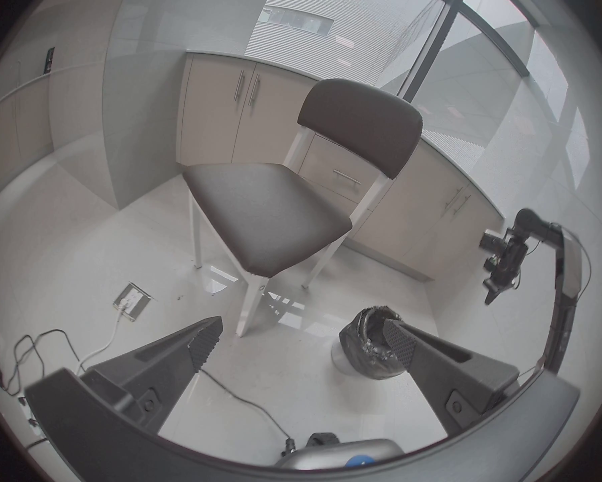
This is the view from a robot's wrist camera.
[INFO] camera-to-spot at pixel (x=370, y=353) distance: 17 inches
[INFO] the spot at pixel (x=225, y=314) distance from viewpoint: 23 inches
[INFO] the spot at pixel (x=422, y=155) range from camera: 26 inches
